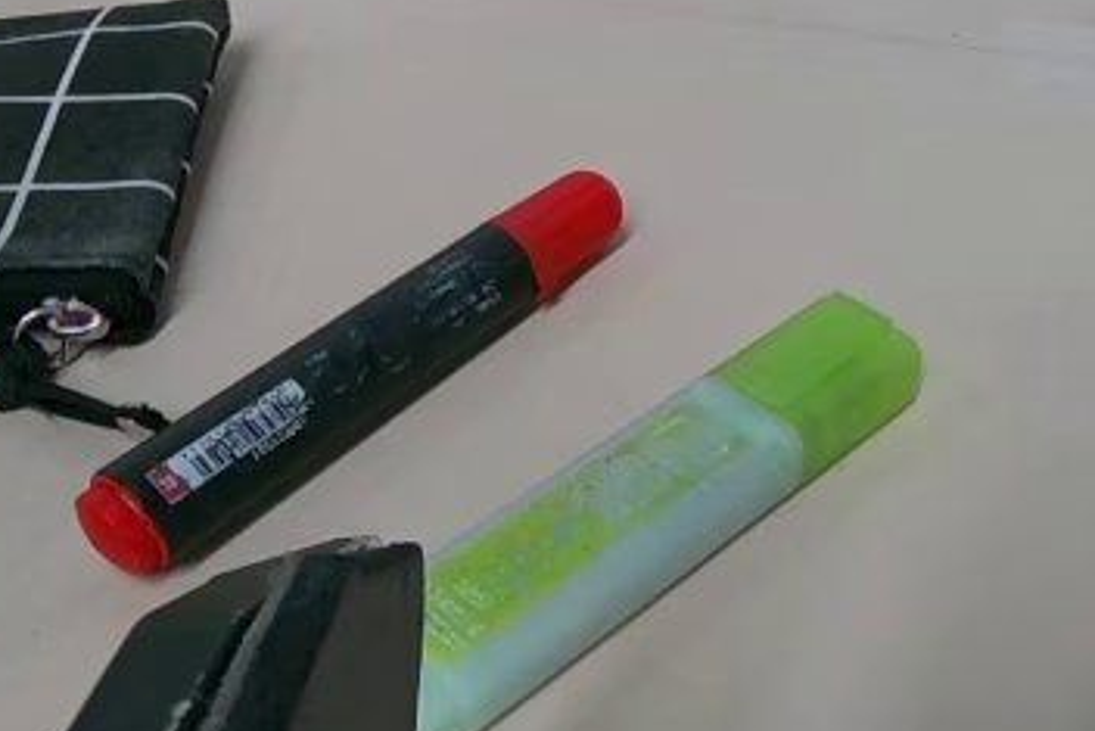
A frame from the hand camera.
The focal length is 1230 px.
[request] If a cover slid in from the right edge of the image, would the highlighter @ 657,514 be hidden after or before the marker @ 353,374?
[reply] before
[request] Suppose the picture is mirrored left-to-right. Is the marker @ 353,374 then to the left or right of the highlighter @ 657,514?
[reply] right
